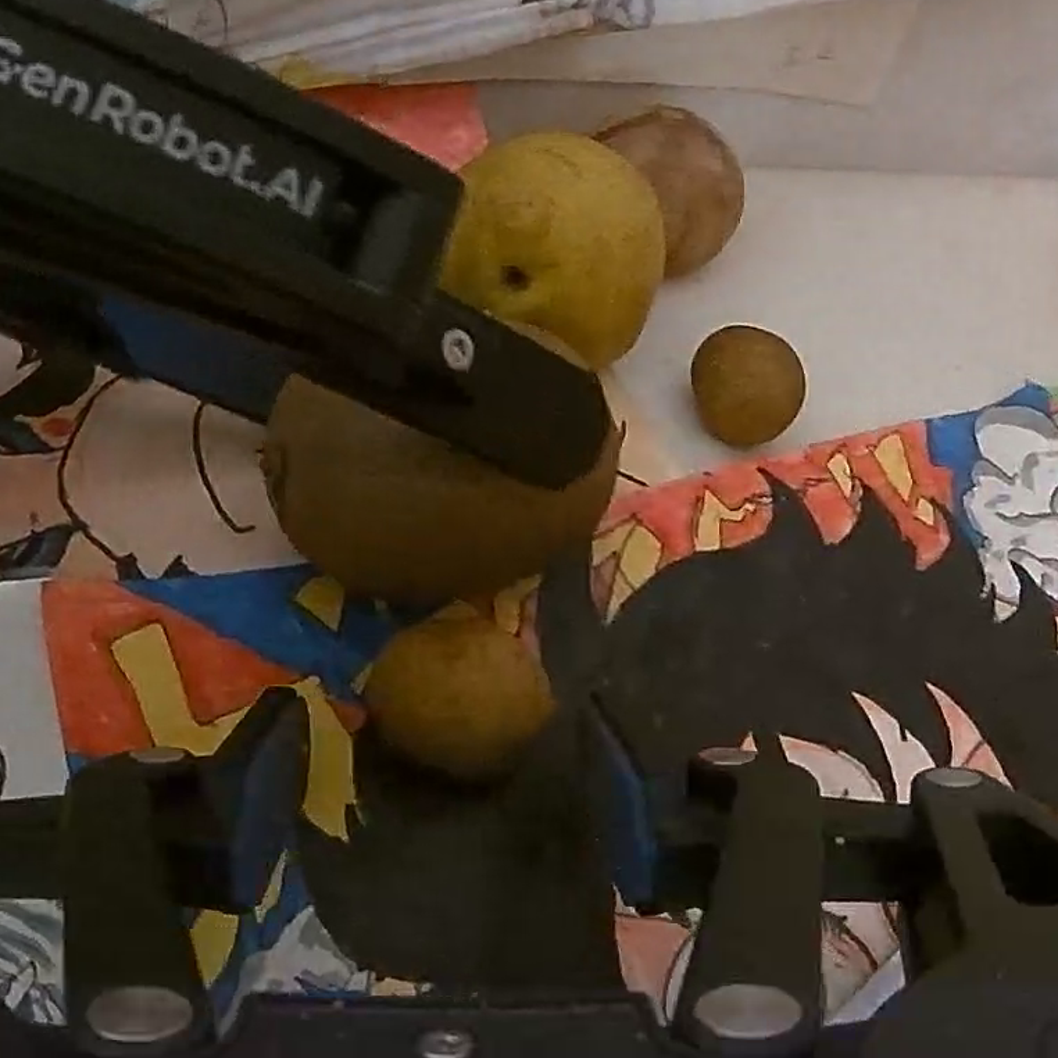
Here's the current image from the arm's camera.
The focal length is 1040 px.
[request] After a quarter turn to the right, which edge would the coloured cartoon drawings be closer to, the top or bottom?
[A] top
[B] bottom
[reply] B
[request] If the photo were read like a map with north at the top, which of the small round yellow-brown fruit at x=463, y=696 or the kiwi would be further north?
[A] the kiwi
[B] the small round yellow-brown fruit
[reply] A
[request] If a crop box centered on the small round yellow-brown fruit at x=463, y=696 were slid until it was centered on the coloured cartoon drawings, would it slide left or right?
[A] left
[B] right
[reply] B
